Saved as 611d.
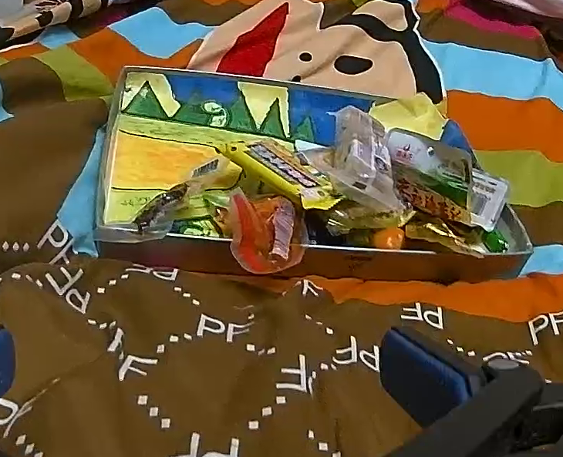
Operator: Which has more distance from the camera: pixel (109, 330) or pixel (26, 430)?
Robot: pixel (109, 330)
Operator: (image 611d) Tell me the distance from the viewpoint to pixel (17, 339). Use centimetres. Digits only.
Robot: 24.5
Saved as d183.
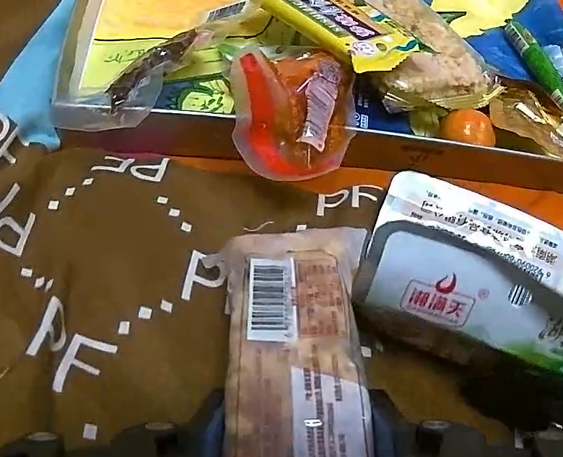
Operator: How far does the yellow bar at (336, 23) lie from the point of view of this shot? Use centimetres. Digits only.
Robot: 26.8
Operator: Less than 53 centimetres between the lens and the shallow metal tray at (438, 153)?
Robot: Yes.
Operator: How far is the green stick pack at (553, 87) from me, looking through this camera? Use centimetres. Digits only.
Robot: 34.5
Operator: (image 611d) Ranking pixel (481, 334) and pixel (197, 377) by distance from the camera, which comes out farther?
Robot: pixel (481, 334)
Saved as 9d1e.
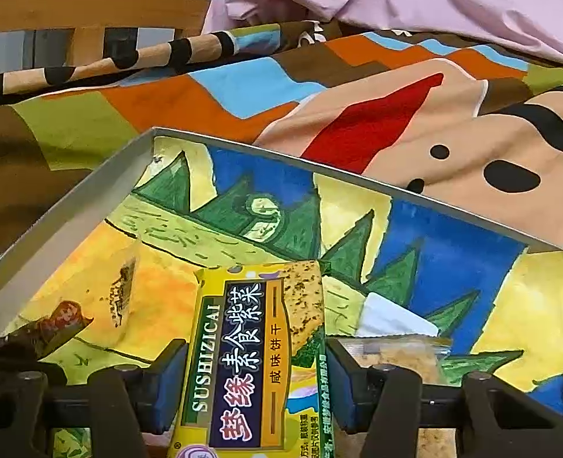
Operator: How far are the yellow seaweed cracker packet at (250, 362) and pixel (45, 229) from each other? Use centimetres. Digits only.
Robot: 15.4
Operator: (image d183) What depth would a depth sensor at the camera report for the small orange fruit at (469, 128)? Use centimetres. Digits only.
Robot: 27.7
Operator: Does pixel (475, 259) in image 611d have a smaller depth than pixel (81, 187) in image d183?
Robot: No.
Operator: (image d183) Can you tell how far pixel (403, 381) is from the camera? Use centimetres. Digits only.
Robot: 17.8
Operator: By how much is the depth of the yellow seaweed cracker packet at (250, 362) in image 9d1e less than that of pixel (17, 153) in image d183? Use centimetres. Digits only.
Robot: 8.8
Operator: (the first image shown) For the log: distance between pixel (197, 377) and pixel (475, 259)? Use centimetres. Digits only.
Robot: 25.5
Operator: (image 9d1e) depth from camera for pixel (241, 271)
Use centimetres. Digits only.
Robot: 16.1
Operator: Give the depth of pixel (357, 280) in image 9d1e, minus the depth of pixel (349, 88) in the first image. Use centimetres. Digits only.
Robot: -37.8
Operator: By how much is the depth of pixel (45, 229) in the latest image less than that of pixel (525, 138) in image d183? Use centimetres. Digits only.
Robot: 6.3
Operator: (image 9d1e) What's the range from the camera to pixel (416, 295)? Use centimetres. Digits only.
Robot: 25.0
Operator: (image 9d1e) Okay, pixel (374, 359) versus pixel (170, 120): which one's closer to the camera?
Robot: pixel (374, 359)
